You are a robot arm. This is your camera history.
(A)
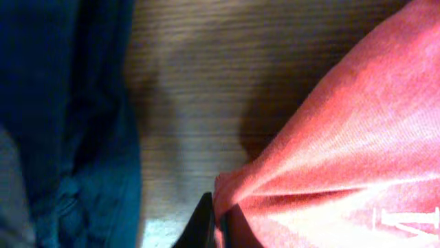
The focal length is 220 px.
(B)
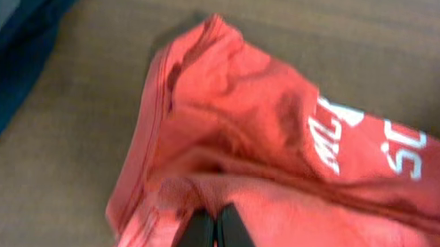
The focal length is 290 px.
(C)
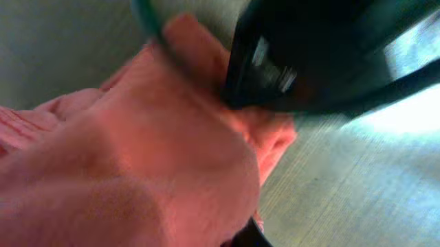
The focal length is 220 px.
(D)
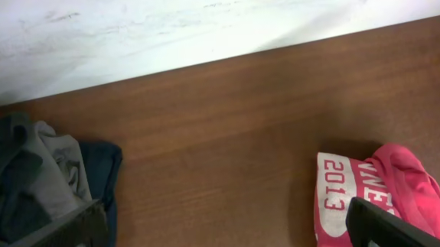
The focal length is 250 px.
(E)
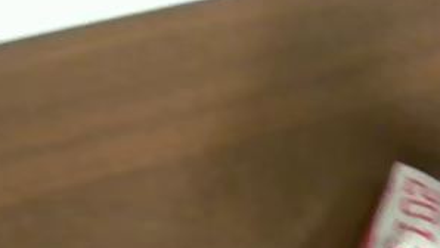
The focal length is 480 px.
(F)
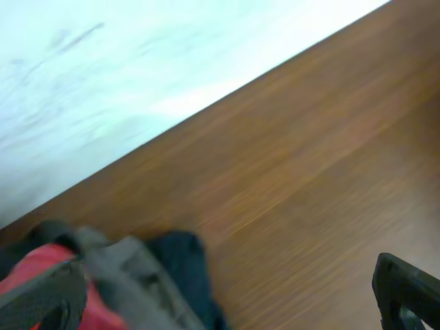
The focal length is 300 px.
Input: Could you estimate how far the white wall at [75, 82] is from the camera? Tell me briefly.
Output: The white wall at [75, 82] is at a depth of 23.5cm.
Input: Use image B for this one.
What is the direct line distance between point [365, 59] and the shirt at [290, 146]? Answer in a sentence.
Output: Measured point to point, point [365, 59] and the shirt at [290, 146] are 16.1cm apart.
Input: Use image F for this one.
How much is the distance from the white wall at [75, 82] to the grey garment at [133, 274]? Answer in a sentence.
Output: The straight-line distance between the white wall at [75, 82] and the grey garment at [133, 274] is 15.9cm.
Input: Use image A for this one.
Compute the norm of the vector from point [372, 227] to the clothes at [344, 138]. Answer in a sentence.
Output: Measured point to point, point [372, 227] and the clothes at [344, 138] are 5.8cm apart.
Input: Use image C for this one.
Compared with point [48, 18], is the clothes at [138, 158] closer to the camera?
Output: yes
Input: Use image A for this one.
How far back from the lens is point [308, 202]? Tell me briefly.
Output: The depth at point [308, 202] is 10.7cm.
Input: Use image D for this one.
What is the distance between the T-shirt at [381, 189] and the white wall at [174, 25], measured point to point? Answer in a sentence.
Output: Measured in 3D, the distance from the T-shirt at [381, 189] to the white wall at [174, 25] is 38.3cm.
